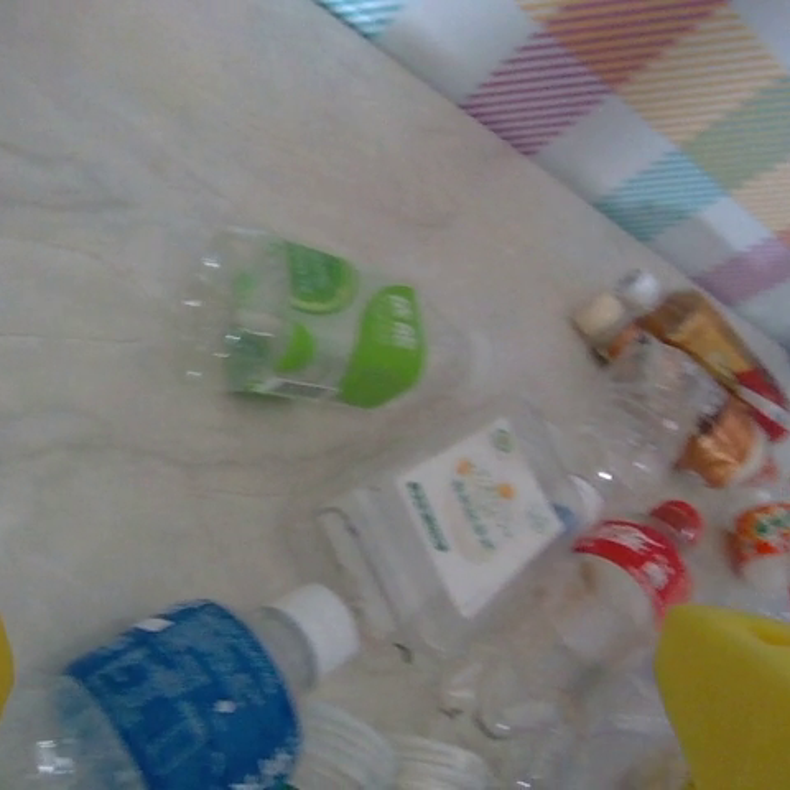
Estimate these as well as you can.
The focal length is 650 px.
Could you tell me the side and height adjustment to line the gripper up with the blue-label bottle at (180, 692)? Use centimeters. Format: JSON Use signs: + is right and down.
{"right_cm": -4, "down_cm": 7}

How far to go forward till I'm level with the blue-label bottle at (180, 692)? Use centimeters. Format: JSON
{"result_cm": 5}

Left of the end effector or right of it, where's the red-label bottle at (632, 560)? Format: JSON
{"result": "right"}

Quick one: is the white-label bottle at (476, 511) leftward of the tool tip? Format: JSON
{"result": false}

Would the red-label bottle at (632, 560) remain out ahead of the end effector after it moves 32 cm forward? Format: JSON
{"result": false}

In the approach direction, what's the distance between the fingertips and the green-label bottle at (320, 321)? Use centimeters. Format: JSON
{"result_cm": 17}

